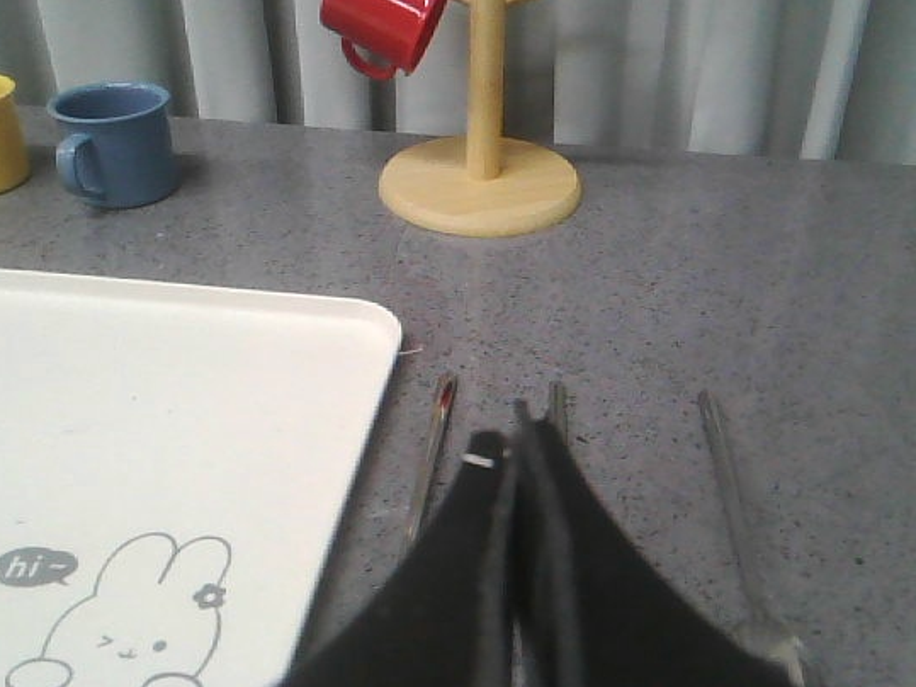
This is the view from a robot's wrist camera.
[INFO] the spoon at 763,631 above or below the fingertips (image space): below
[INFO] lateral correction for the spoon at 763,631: right
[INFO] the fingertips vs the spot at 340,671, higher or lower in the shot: higher
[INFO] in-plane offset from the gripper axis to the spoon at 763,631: right by 0.09 meters, then down by 0.17 meters
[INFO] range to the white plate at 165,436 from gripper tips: 0.32 meters
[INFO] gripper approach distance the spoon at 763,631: 0.15 meters
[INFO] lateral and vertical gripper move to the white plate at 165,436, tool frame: left by 0.16 meters, then down by 0.14 meters
